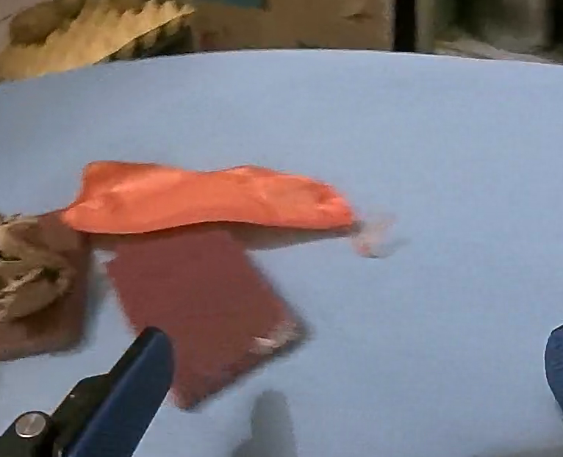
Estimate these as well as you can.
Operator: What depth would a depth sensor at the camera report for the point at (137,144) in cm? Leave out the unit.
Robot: 27.7
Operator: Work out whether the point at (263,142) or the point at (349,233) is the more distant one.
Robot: point at (263,142)
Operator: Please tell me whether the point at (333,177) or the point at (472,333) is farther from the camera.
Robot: point at (333,177)
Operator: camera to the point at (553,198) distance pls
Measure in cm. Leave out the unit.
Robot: 19.9
